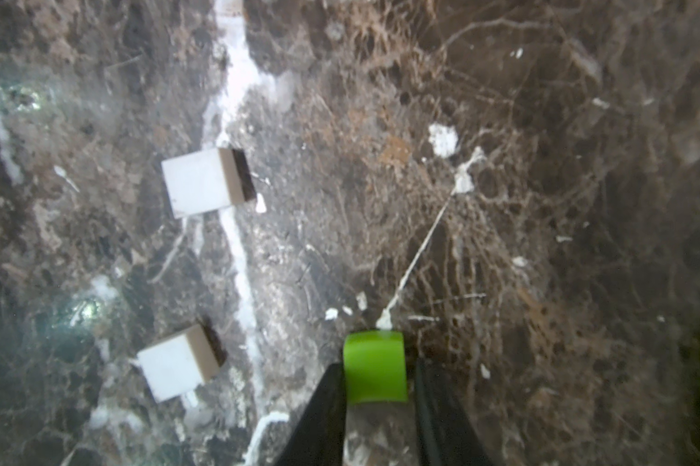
narrower than 0.3 inches, the small green cap? Write 1 for yes and 0 for no.

0

Give me the range from the camera to the small green cap.

3.6 inches.

How far off is the dark marble table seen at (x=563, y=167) from the small green cap seen at (x=375, y=367)?

3.0 inches.

